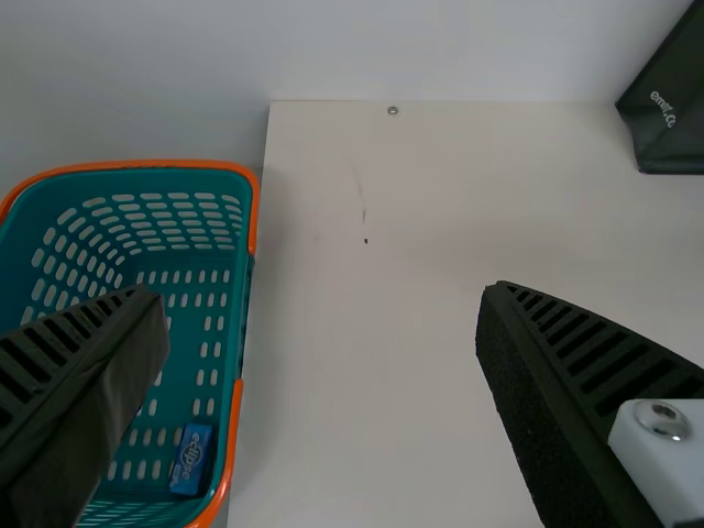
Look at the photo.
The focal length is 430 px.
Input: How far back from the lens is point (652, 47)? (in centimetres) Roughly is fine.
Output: roughly 53 cm
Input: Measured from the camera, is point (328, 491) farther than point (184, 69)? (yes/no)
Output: no
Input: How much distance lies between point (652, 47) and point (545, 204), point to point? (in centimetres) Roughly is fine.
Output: roughly 24 cm
